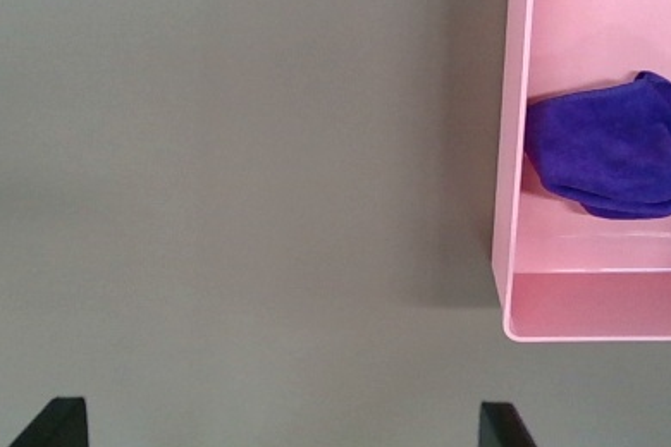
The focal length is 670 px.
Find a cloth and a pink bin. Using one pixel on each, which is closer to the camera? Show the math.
Cloth: at (640, 167), depth ≈ 54.2 cm
Pink bin: at (520, 104), depth ≈ 47.9 cm
Depths: 47.9 < 54.2
Closer to the camera: pink bin
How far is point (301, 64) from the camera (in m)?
0.563
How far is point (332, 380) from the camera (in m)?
0.663
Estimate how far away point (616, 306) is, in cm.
56.2
